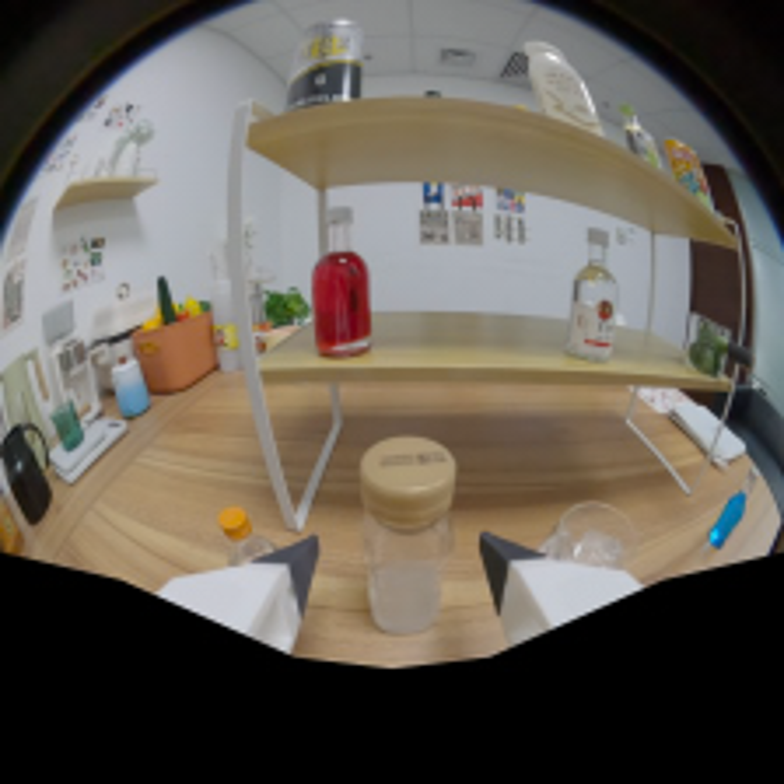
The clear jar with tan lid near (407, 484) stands 14.8 cm high.
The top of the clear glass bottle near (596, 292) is 25.1 cm above the table.
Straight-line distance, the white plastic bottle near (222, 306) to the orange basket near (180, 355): 14.6 cm.
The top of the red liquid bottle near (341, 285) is 25.0 cm above the table.
